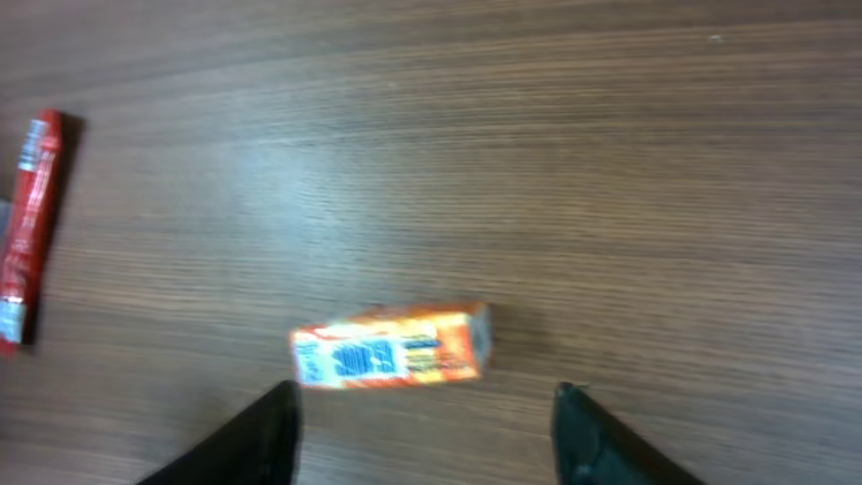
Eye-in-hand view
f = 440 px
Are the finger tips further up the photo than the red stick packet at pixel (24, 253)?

No.

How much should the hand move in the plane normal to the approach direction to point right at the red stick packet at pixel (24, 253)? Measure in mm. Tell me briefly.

Move the gripper 250 millimetres left and 47 millimetres down.

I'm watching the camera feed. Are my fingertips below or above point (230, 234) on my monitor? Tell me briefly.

The fingertips appear below point (230, 234) in the photo.

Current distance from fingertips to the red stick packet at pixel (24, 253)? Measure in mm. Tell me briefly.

Looks like 304 millimetres.

